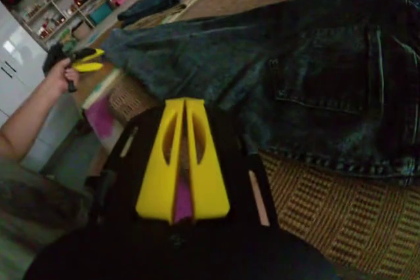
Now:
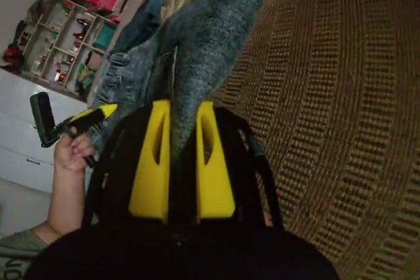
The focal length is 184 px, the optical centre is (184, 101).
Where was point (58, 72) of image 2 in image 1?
[44, 27]
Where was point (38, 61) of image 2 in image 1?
[30, 8]
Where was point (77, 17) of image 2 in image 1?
out of view
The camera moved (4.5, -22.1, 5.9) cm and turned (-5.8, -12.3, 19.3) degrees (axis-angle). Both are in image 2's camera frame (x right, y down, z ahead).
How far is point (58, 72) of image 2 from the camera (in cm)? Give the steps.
In image 1: (44, 27)
Lens distortion: too large to triangulate
Depth by eye ≈ 250.0 cm
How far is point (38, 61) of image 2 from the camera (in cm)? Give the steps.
In image 1: (30, 8)
Lens distortion: too large to triangulate
Depth by eye ≈ 230.1 cm
